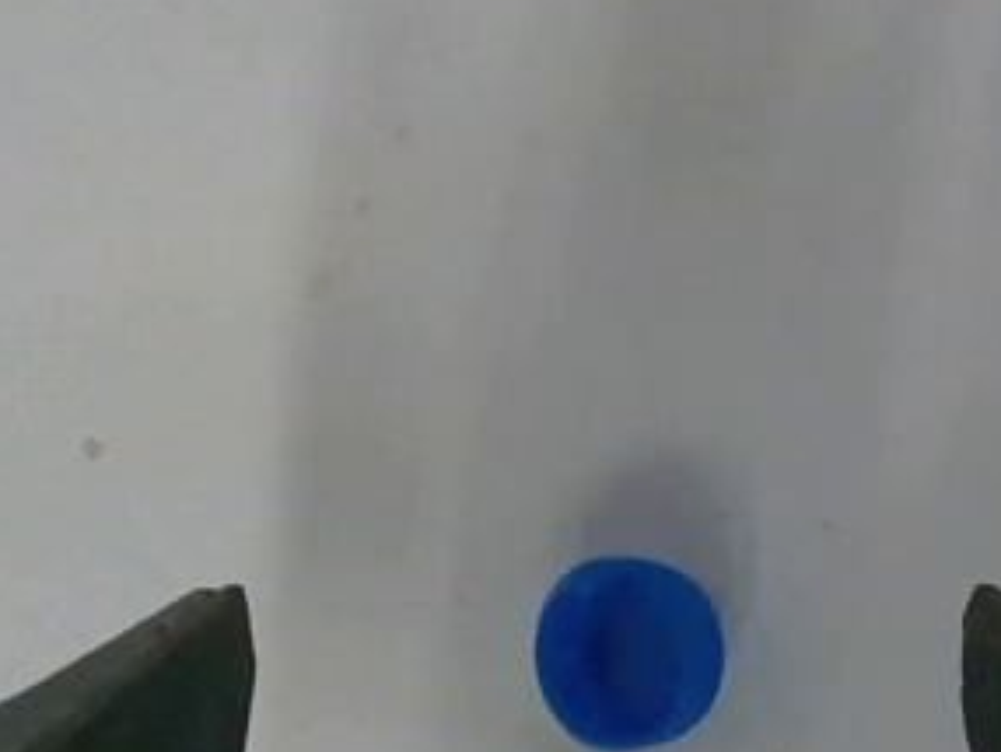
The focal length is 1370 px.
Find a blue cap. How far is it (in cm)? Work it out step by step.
Location: (624, 627)
Endpoints: (630, 557), (630, 750)
Size in the image = 750 − 557 = 193 px
True size ≈ 3.1 cm
Depth = focal length × true size ÷ size in the image = 1370 × 3.1 ÷ 193 = 22.0 cm
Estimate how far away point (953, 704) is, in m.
0.216
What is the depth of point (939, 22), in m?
0.224
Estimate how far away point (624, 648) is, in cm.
22.0
